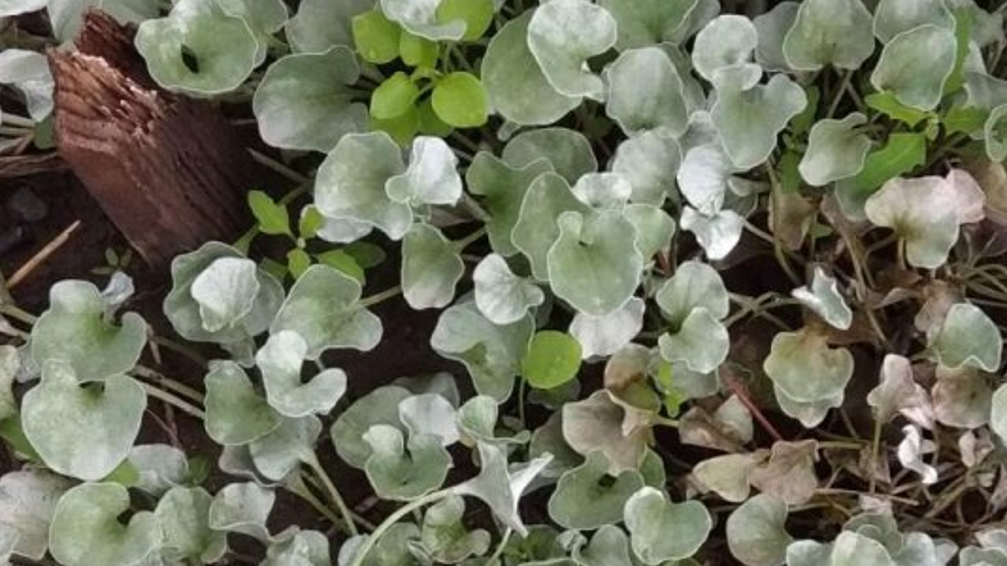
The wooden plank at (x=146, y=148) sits 48 centimeters from the camera.
